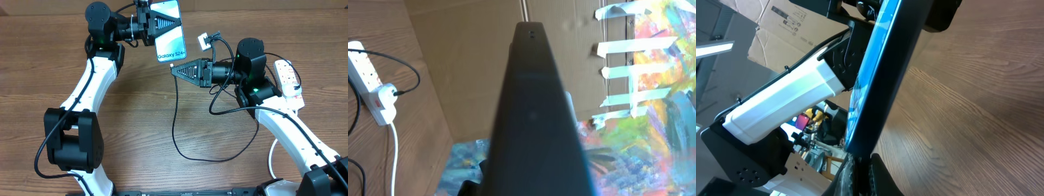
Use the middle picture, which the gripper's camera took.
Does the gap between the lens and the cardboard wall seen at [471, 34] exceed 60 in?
No

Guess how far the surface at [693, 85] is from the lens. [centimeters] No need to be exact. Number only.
102

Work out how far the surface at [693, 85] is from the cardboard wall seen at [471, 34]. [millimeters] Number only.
1023

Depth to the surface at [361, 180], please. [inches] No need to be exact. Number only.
17

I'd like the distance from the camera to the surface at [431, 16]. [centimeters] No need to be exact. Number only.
81

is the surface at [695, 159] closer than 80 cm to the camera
No

